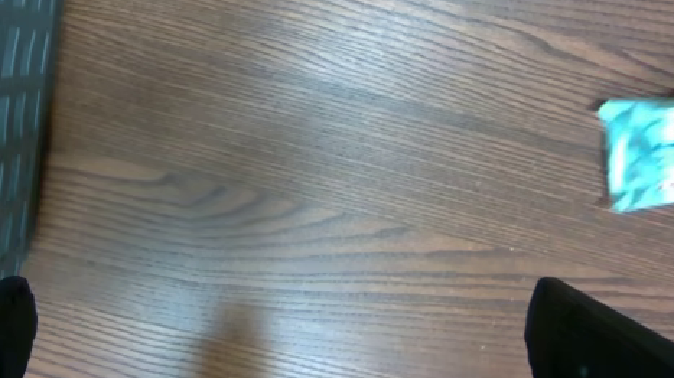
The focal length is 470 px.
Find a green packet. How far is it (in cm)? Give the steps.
Pixel: (667, 134)
Endpoints: (665, 98), (671, 202)
Size in the image = √((671 - 665)² + (202 - 98)²) = 104 px
True size ≈ 8.0 cm
Depth = focal length · true size / size in the image = 470 · 8.0 / 104 = 36.2 cm
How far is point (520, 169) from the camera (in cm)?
34.8
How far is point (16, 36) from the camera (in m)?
0.246
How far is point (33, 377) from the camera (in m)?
0.374
